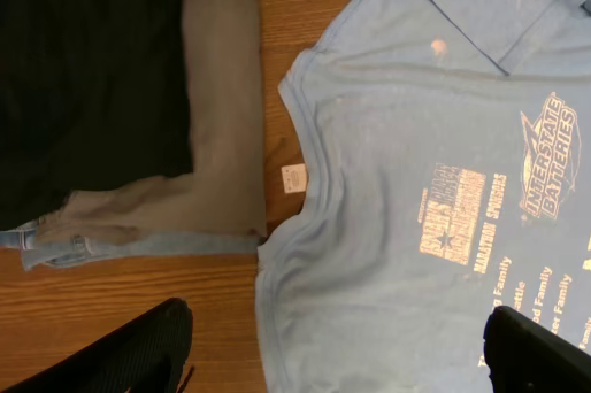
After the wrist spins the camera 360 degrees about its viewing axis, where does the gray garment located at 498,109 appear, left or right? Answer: Right
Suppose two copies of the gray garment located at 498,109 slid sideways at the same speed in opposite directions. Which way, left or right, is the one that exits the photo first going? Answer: Right
